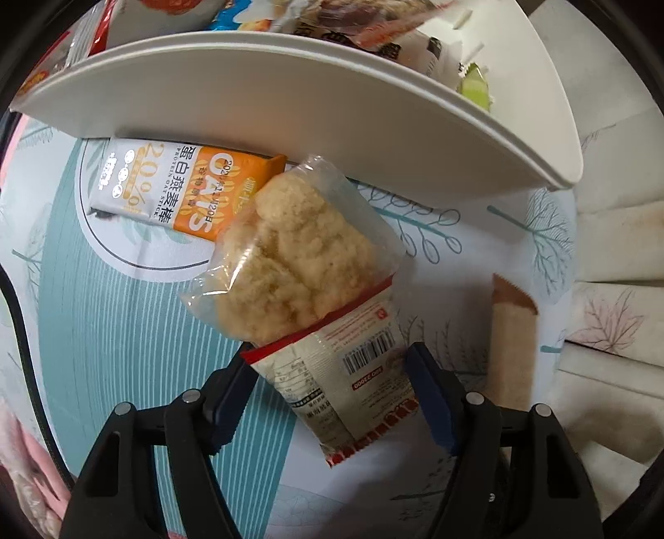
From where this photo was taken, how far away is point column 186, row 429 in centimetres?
5.5 centimeters.
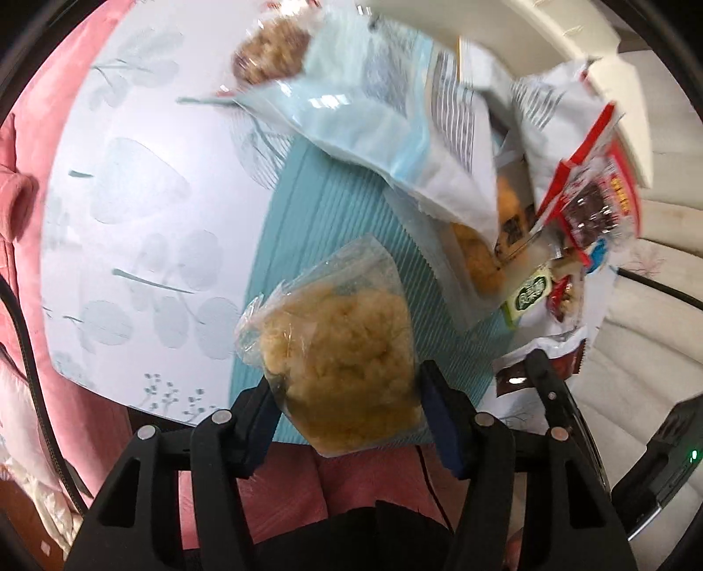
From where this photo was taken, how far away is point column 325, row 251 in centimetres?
16.1 centimeters.
